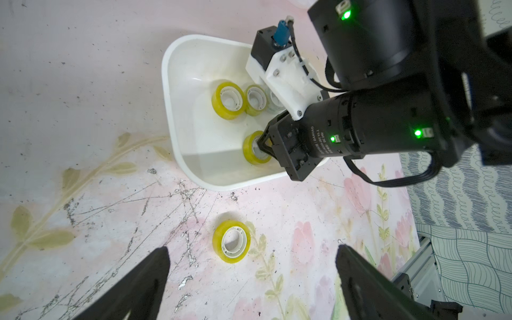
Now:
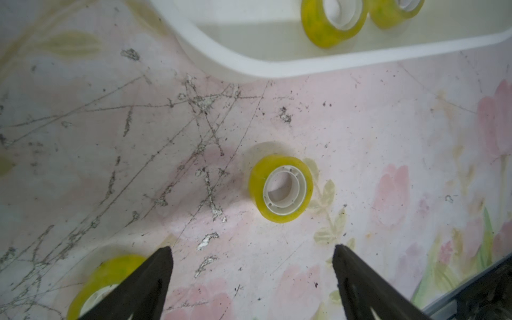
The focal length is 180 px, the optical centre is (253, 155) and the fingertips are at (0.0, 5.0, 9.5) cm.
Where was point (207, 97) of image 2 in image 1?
[190, 189]
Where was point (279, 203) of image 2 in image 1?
[231, 250]
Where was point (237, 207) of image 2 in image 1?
[205, 256]
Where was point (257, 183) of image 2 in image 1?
[217, 239]
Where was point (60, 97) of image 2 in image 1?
[110, 195]
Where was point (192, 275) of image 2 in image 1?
[172, 310]
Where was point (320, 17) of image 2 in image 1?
[250, 152]
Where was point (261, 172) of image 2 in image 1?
[220, 232]
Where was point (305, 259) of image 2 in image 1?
[250, 292]
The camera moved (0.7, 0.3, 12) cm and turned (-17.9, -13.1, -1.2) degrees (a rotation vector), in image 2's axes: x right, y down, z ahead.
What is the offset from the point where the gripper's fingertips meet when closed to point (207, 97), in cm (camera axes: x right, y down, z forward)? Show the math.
Same point in image 1: (190, 189)
Lens distortion: small, but non-square pixels can throw off triangulation
Depth by eye ≈ 12.6 cm
Right of the camera ≈ -3.2 cm
Down from the camera ≈ -3.8 cm
From the fingertips = (right, down, depth) − fingertips = (-3.2, -3.8, 12.6) − (0.0, 5.0, 9.5) = (-3.2, -8.8, 3.1) cm
Between the fingers? no
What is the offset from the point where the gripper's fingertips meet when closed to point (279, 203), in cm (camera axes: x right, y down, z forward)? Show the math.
Same point in image 1: (231, 250)
Lens distortion: small, but non-square pixels can throw off triangulation
Depth by eye ≈ 14.6 cm
Right of the camera ≈ 2.1 cm
Down from the camera ≈ 3.6 cm
From the fingertips = (right, down, depth) − fingertips = (2.1, 3.6, 14.6) − (0.0, 5.0, 9.5) = (2.1, -1.4, 5.1) cm
Between the fingers? no
